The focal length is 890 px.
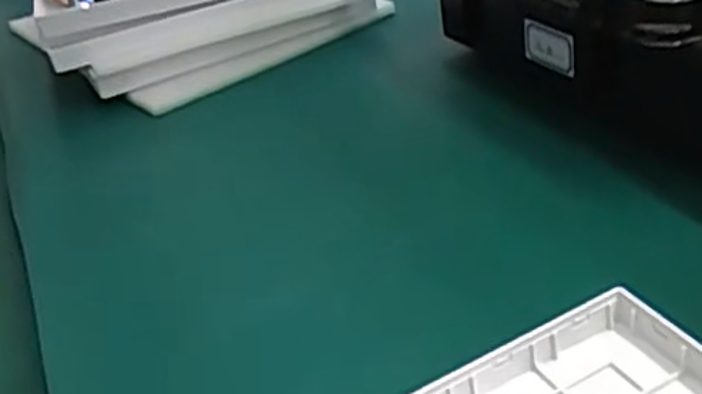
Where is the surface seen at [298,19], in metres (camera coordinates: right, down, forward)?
(-0.048, -0.162, 0.812)

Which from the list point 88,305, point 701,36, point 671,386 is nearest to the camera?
point 671,386

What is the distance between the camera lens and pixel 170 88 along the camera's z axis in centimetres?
77.0

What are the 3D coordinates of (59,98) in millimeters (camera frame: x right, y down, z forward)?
(-263, -90, 838)

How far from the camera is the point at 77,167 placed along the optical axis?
2.835 ft

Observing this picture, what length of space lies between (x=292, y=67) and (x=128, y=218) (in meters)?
0.224

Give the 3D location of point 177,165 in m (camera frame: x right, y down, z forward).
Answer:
(-0.154, -0.029, 0.821)

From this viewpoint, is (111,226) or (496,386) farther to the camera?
(111,226)

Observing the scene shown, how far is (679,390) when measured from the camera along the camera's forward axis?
352 mm

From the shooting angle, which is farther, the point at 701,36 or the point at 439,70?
the point at 439,70

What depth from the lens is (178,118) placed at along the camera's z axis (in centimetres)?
78.1

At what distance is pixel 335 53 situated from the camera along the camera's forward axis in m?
0.830

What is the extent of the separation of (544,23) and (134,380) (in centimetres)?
63.9

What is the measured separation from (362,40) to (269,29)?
0.089m

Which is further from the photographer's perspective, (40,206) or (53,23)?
(40,206)

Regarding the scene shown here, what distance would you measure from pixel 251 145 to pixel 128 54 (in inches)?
5.18

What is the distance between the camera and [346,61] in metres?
0.826

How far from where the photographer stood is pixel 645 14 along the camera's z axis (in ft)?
1.479

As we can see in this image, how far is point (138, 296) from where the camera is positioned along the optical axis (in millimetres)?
946

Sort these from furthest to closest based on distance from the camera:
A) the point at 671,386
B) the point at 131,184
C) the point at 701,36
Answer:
the point at 131,184 > the point at 701,36 > the point at 671,386

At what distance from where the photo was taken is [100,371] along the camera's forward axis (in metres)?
0.999

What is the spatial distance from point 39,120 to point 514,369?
24.46 inches

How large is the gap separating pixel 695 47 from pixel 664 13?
2.5 cm
